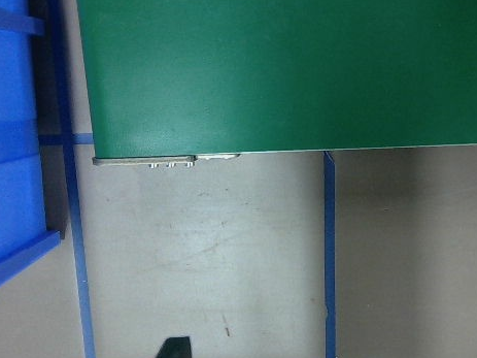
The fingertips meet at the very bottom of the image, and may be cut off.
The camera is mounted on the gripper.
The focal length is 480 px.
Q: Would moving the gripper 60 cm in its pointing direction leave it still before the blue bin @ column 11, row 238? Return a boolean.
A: False
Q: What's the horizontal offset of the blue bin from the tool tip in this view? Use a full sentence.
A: Relative to the jaws, the side-to-side position of the blue bin is 25.4 cm left.
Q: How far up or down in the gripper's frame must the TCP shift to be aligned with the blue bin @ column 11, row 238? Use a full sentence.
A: The gripper's vertical error to the blue bin @ column 11, row 238, expressed in its own frame, is 2.1 cm down.
